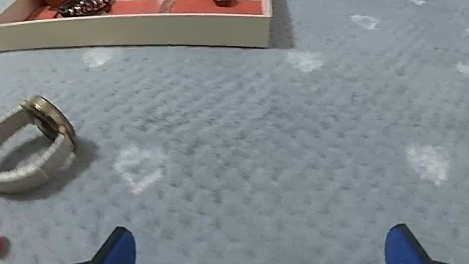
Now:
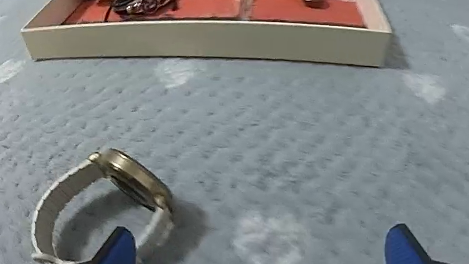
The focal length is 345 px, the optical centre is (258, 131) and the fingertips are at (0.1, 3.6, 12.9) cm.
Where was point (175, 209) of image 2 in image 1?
[77, 143]
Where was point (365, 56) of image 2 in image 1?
[252, 39]
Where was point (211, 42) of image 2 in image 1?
[127, 32]
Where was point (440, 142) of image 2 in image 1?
[305, 100]
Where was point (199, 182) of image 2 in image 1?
[98, 127]
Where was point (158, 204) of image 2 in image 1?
[60, 132]
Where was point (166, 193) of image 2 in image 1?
[68, 126]
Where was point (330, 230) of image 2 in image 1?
[189, 159]
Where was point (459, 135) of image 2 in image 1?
[327, 95]
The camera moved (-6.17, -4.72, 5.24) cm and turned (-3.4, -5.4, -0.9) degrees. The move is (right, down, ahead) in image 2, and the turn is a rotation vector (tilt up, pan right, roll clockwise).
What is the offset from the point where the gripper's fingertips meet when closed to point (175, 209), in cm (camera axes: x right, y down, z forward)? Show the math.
Match in image 1: (77, 143)
Lens distortion: significant, but it mostly cancels in the depth
With the camera's turn undone = (77, 143) rotated by (3.4, 5.4, 0.9) degrees = (117, 120)
Parallax in y = 120 - 209 = -89 px
Pixels from centre = 120 - 131 = -11 px
Depth = (focal length · move down - pixels from centre · move ahead) / parallax = (345 · (-4.72) - (-11) · 5.24) / (-89) = (-1628.4 - (-57.64)) / (-89) = -1570.76 / (-89) = 17.6 cm
Right of the camera ≈ -4.4 cm
Down from the camera ≈ 4.1 cm
Offset = (right, down, depth) - fingertips = (-4.4, 4.1, 17.6) - (0.1, 3.6, 12.9) = (-4.5, 0.5, 4.7) cm
Would closing now pinch that exact spot? no
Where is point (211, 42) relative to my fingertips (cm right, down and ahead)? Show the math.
Match in image 1: (127, 32)
Lens distortion: too large to triangulate
Depth ≈ 26.4 cm
Right of the camera ≈ -3.7 cm
Down from the camera ≈ -7.0 cm
Offset = (right, down, depth) - fingertips = (-3.7, -7.0, 26.4) - (0.1, 3.6, 12.9) = (-3.8, -10.6, 13.5) cm
Would closing now pinch that exact spot? no
